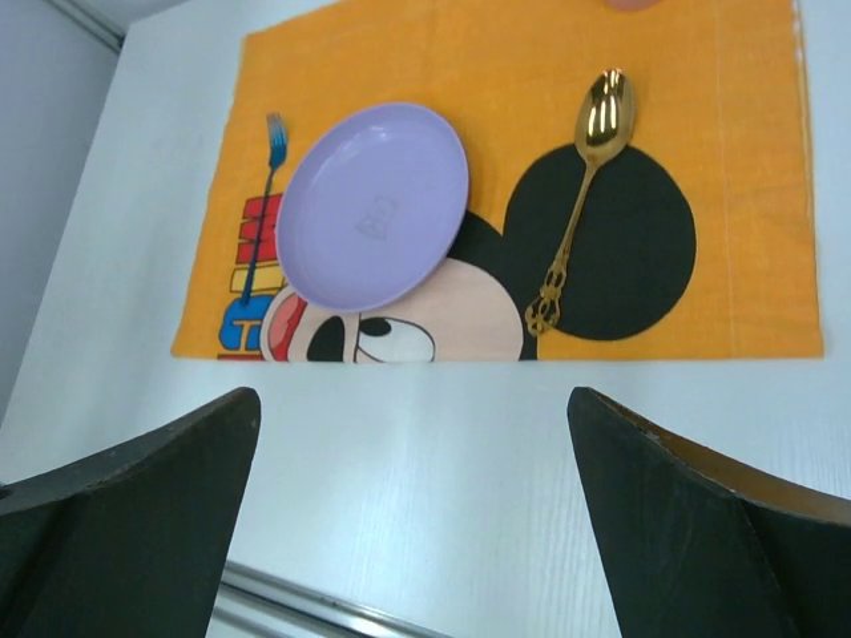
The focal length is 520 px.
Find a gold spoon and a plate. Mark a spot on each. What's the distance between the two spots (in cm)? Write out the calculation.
Gold spoon: pixel (607, 113), depth ≈ 38.2 cm
Plate: pixel (374, 205), depth ≈ 48.3 cm
Difference in the image plane ≈ 18.7 cm
Depth difference = 48.3 − 38.2 = 10.1 cm
Distance = √(difference in the image plane² + depth difference²) = √(18.7² + 10.1²) = 21.3 cm
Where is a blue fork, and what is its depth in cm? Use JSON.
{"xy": [273, 120], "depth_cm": 57.3}
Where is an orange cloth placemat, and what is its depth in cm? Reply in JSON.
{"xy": [507, 69], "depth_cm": 45.7}
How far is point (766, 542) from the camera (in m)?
0.07
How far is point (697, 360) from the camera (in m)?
0.33
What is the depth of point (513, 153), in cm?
43.1
